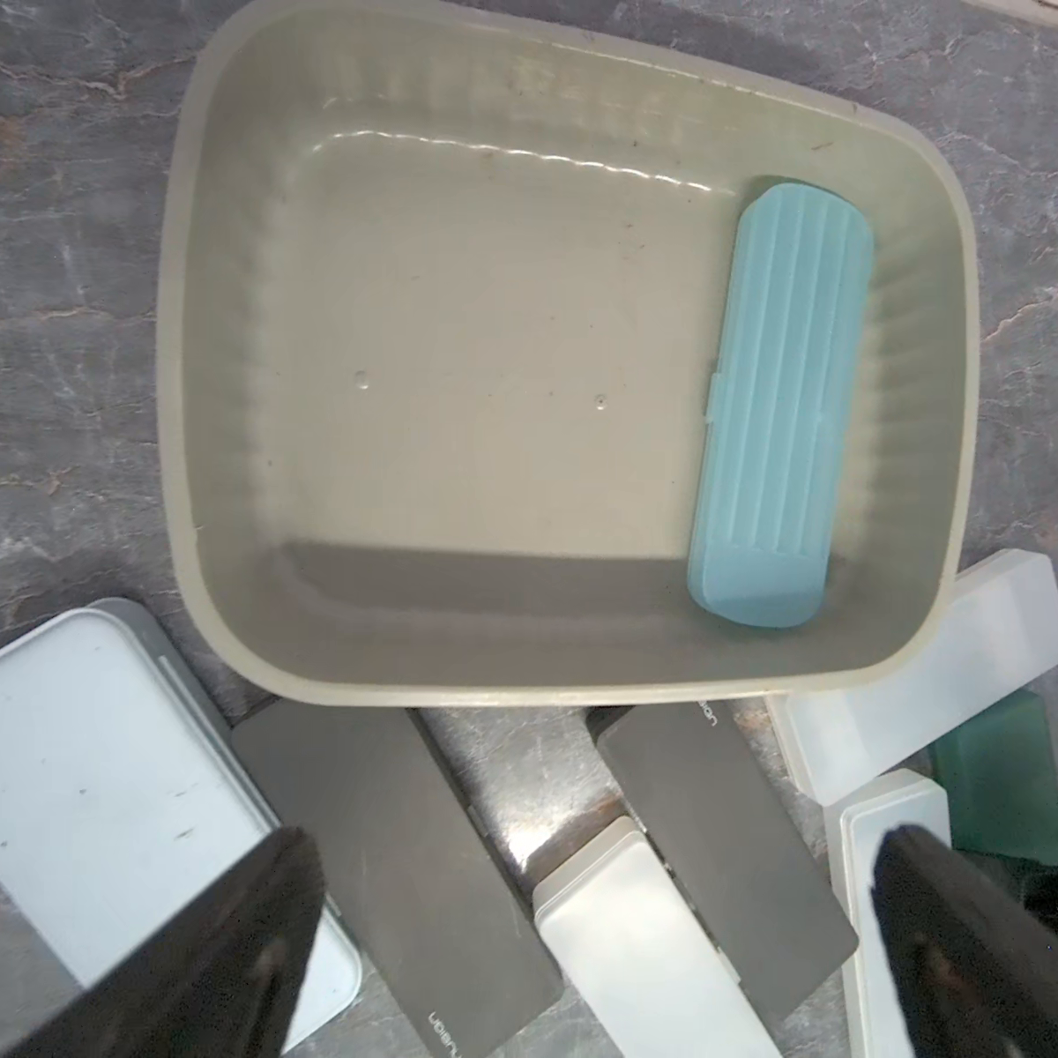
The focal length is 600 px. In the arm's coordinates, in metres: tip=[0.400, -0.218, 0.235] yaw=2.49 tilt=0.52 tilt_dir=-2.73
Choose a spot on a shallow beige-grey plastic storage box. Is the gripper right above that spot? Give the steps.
Shallow beige-grey plastic storage box: at (459, 192)
Where the gripper would land: (474, 622)
Error right in the picture ≈ -0.006 m
Error up in the picture ≈ 0.199 m
Picture right, in the arm's axes = (cos(yaw), sin(yaw)) = (cos(2.49), sin(2.49)) = (-0.795, 0.606)
Picture up, in the arm's axes = (-sin(yaw), cos(yaw)) = (-0.606, -0.795)
Move = error right × picture right + error up × picture up = -0.006 × (-0.795, 0.606) + 0.199 × (-0.606, -0.795) = (-0.116, -0.162) m
Target = tip + move = (0.400, -0.218) + (-0.116, -0.162) = (0.284, -0.380) m
Distance to move = √((-0.116)² + (-0.162)²) = 0.199 m
Lined up (within 0.02 m)? 0.199 ≥ 0.02, so no
